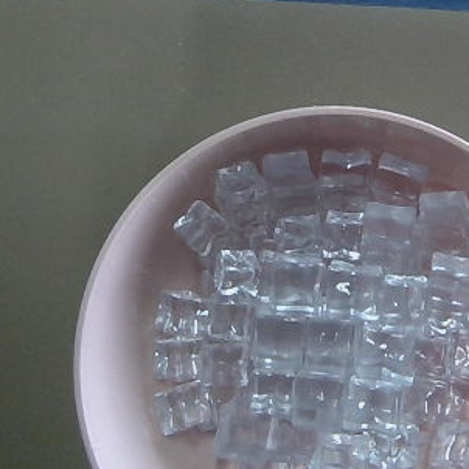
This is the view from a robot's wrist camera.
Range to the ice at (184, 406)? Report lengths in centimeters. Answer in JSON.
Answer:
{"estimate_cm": 32.7}
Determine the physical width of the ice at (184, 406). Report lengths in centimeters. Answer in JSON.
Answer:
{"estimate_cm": 2.6}
